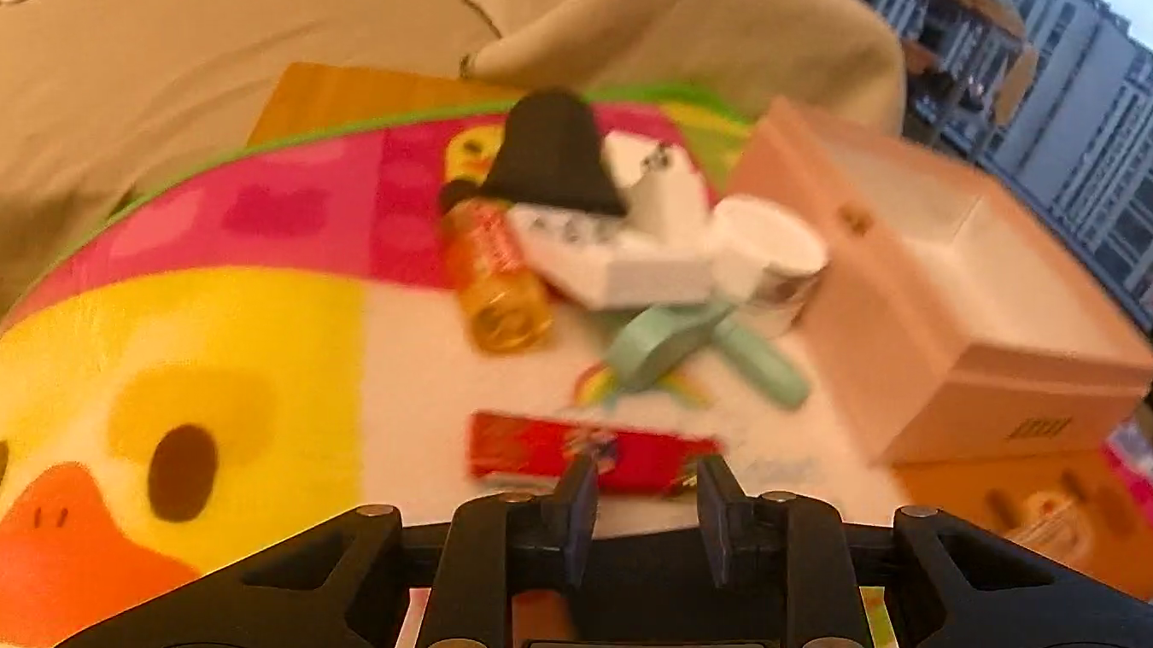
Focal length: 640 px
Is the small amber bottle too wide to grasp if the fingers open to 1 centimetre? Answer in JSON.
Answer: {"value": true}
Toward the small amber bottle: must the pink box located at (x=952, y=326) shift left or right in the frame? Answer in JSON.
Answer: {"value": "left"}
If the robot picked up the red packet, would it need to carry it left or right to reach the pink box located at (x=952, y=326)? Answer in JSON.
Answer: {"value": "right"}
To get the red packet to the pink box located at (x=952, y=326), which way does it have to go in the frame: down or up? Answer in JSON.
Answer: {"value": "up"}
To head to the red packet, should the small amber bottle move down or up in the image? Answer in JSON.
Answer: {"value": "down"}
